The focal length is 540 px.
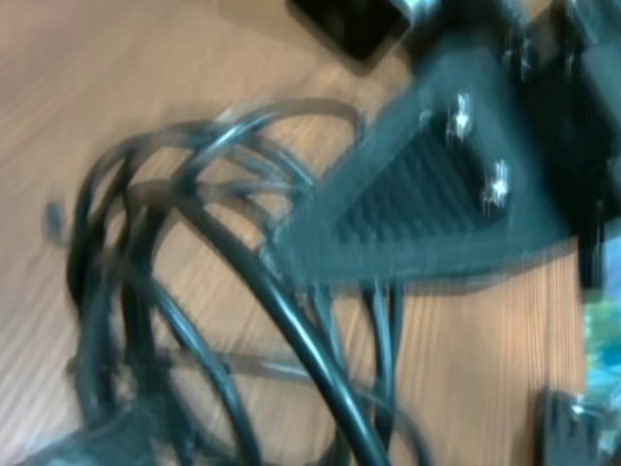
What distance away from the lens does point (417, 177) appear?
138 millimetres

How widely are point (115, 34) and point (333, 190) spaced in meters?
0.676

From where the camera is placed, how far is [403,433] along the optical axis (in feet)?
1.551

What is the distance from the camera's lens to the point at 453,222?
13.6 centimetres

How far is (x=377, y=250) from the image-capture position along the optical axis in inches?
5.17

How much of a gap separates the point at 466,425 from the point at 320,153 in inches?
13.99

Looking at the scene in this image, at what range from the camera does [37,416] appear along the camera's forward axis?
43.1 cm

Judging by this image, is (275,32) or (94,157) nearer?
(94,157)

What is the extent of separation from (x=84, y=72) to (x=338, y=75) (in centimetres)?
31.8

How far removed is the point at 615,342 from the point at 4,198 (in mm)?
1054

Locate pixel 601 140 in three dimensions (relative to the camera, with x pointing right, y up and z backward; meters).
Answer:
(0.077, 0.025, -0.133)

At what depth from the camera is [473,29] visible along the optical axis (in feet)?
0.532

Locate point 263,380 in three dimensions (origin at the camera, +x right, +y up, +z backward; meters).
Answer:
(-0.038, -0.127, -0.479)

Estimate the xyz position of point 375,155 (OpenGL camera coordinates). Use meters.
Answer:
(0.017, 0.020, -0.136)

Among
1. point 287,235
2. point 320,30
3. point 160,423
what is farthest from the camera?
point 320,30

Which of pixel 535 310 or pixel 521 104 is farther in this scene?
pixel 535 310

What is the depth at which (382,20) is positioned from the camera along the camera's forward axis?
0.170 metres

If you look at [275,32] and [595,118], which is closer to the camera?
[595,118]

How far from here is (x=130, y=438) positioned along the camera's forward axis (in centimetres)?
8.4

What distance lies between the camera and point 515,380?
1.725ft

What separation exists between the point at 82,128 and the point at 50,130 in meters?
0.029

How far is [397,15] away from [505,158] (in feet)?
0.195

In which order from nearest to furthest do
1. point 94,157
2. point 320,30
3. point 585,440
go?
point 320,30, point 585,440, point 94,157
